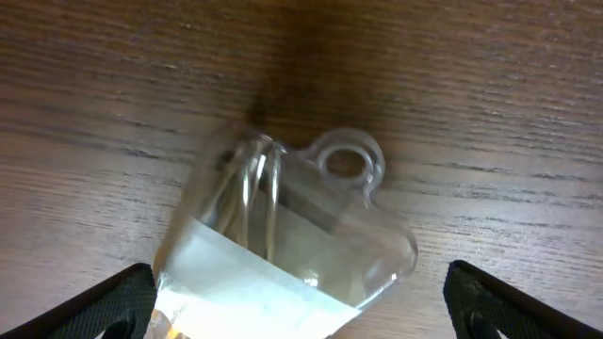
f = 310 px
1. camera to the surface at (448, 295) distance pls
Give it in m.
Roughly 0.094 m from the viewpoint.
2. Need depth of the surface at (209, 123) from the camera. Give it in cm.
Maybe 10.5 cm.
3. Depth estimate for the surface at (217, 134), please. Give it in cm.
10.7 cm.
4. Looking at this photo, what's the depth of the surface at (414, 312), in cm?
Estimated at 14.1 cm.
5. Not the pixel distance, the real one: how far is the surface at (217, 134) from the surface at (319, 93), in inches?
I'd say 1.5 in.
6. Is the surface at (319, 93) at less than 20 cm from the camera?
yes
